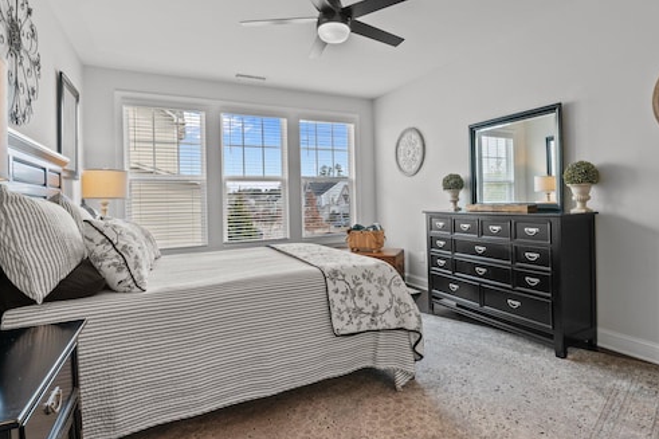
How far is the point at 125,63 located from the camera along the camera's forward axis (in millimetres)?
4136

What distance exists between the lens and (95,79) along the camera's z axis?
4.24 metres

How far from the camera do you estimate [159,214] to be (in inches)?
182

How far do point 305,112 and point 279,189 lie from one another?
41.8 inches

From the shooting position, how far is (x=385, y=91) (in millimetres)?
5179

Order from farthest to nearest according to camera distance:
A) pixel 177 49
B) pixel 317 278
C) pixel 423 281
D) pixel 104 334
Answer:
pixel 423 281 → pixel 177 49 → pixel 317 278 → pixel 104 334

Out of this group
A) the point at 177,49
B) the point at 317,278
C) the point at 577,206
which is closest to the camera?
the point at 317,278

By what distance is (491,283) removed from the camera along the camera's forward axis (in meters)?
3.15

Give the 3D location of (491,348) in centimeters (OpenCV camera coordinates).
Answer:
(118, 93, 287)

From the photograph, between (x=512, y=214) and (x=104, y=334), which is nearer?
(x=104, y=334)

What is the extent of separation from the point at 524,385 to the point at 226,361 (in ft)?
5.50

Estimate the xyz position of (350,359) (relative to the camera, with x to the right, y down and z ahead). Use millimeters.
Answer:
(130, 787, 2326)

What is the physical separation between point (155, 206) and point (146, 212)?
107 millimetres

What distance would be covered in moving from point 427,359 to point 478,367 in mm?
339

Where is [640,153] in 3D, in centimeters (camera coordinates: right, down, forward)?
(207, -44, 250)

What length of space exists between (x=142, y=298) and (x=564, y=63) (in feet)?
10.6

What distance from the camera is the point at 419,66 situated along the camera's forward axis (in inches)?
166

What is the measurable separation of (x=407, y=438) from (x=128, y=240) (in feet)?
5.30

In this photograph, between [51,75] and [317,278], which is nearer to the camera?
[317,278]

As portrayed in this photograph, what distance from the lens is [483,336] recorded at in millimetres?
3110

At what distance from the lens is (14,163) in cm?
214

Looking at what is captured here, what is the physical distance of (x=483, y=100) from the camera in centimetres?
372
